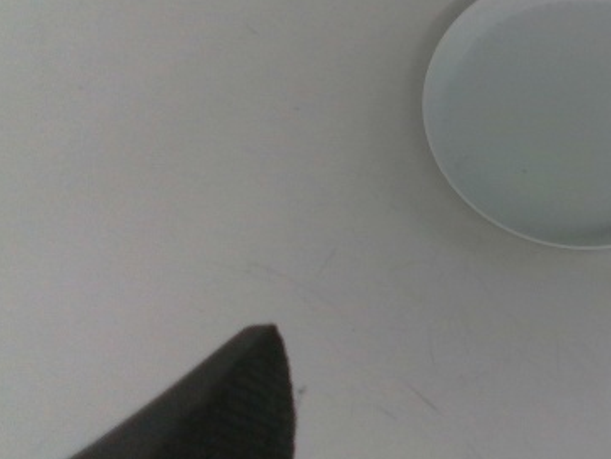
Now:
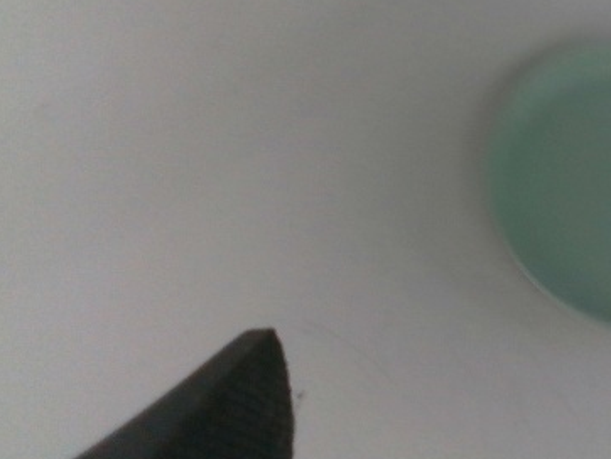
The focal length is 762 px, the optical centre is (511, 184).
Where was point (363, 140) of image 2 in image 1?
[286, 90]
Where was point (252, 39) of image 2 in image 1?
out of view
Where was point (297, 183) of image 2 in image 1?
[222, 138]
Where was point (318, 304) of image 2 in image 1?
[254, 255]
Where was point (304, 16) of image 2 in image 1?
out of view
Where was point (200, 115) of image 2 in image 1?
[116, 79]
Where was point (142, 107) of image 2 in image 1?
[56, 75]
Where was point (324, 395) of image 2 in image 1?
hidden
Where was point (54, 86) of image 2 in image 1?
out of view
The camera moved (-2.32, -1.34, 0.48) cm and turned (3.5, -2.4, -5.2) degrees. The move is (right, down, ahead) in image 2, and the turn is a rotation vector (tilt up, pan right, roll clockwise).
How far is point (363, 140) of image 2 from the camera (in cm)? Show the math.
Same point in image 1: (286, 90)
Lens distortion: small
With the camera's turn undone = (286, 90) rotated by (-3.5, 2.4, 5.2) degrees = (329, 120)
Parallax in x = 329 − 363 = -34 px
Pixels from centre = 329 − 511 = -182 px
Depth = (focal length × move right − pixels from centre × move ahead) / parallax = (762 × (-2.32) − (-182) × 0.48) / (-34) = (-1767.84 − (-87.36)) / (-34) = -1680.48 / (-34) = 49.4 cm
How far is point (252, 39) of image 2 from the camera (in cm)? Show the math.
Same point in image 1: out of view, so can't triangulate
Estimated depth ≈ 52.4 cm
